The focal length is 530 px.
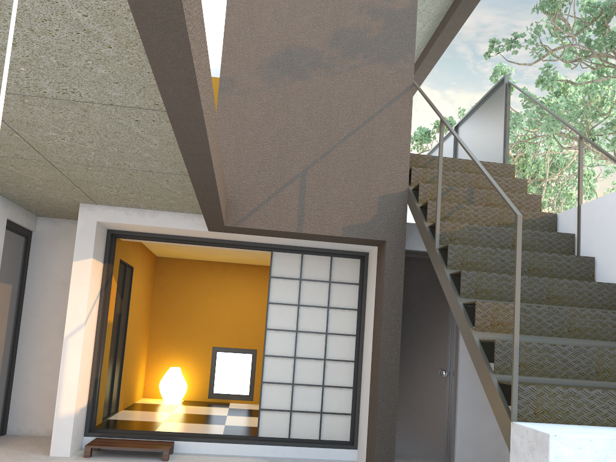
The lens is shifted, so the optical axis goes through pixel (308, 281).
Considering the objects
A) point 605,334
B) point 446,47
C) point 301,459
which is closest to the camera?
point 605,334

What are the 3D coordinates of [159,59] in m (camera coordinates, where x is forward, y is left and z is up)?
(1.82, 0.51, 0.76)

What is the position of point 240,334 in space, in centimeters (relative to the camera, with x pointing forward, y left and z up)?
(789, 100, -80)

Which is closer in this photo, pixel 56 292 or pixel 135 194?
pixel 135 194

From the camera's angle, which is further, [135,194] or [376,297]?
[376,297]

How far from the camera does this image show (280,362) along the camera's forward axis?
5241 mm

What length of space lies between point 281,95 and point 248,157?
642mm

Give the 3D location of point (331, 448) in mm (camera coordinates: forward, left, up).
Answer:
(5111, -223, -1610)

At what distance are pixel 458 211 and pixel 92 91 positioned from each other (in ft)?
9.49

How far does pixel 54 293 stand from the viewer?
17.7 feet

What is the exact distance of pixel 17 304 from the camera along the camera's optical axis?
5.25m

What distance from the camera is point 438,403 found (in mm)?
5020

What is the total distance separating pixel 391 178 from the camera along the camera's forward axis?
4749mm

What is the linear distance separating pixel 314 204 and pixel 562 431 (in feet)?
9.28

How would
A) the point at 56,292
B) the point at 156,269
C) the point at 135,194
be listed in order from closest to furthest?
the point at 135,194 < the point at 56,292 < the point at 156,269

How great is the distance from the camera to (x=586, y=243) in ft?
13.1

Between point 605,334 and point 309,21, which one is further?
point 309,21

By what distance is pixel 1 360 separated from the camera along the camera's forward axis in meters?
5.02

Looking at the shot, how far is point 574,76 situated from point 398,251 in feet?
50.6

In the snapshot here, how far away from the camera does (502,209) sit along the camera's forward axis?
14.2ft

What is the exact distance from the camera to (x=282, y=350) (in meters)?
5.26

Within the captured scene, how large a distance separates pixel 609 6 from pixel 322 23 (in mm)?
3085

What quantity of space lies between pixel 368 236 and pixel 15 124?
2.80 m
